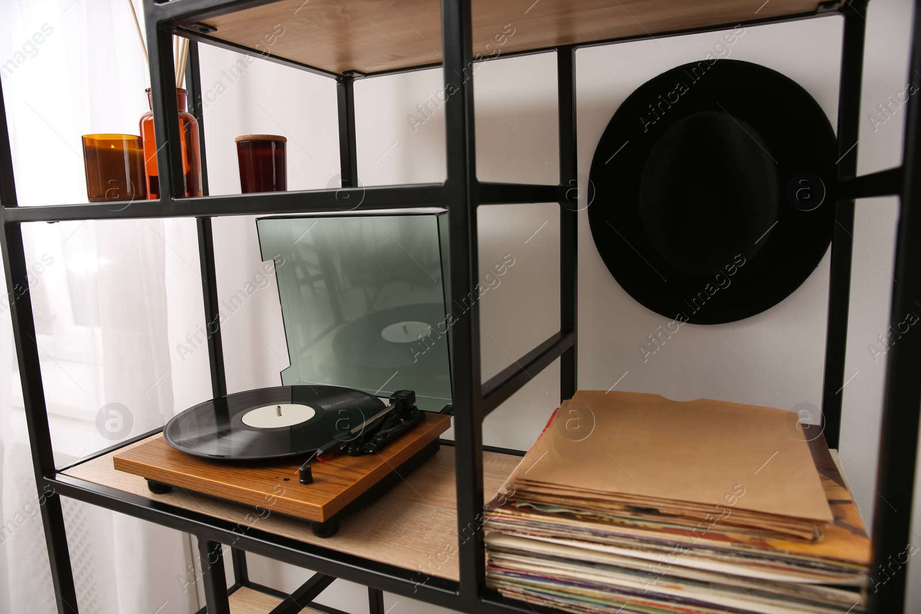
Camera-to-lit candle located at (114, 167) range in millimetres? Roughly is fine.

920

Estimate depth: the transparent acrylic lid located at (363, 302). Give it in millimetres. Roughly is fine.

1140

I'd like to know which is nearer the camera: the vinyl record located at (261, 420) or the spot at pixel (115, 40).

vinyl record located at (261, 420)

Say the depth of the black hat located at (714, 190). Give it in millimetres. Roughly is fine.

971

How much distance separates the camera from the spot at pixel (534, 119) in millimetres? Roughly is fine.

1072

